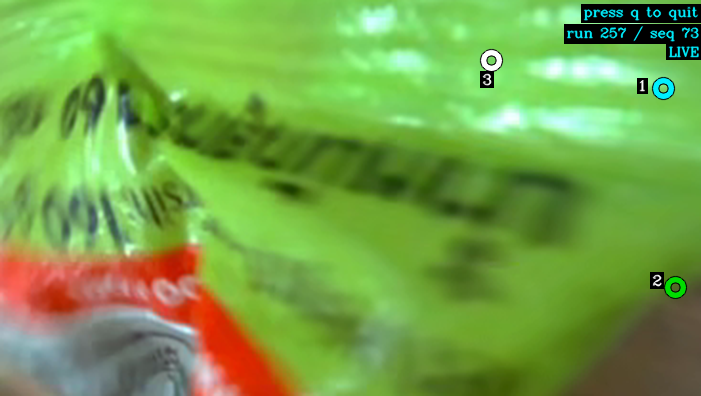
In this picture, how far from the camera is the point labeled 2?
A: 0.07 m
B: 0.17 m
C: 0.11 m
C
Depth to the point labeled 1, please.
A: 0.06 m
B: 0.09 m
B
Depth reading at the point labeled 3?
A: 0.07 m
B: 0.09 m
B
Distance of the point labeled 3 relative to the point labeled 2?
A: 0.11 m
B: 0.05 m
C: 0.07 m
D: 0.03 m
B
